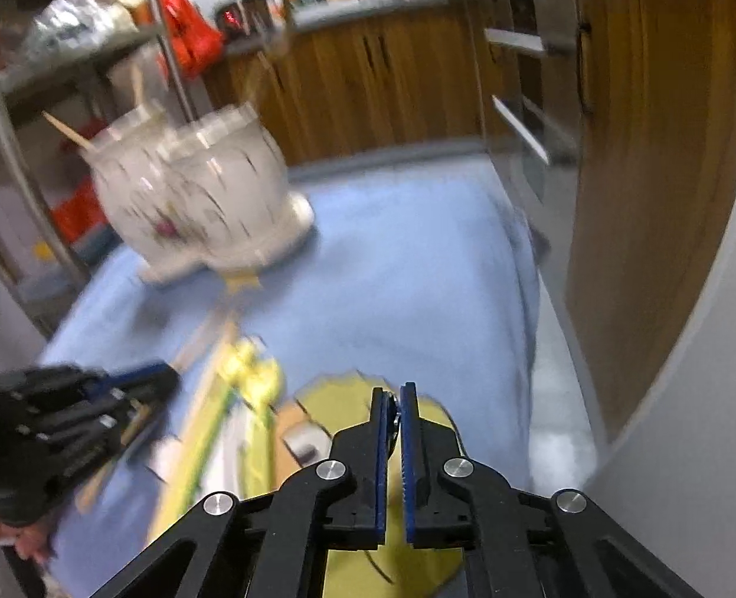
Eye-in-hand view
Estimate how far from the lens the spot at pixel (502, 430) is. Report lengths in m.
Estimated at 0.144 m.
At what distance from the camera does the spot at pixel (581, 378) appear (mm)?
Around 605 mm.
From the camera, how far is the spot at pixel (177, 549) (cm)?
It's about 5.3 cm away.
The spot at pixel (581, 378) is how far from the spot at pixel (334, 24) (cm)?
Somewhere around 151.3 cm.
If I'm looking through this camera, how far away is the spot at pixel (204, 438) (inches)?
I'd estimate 6.7 in.
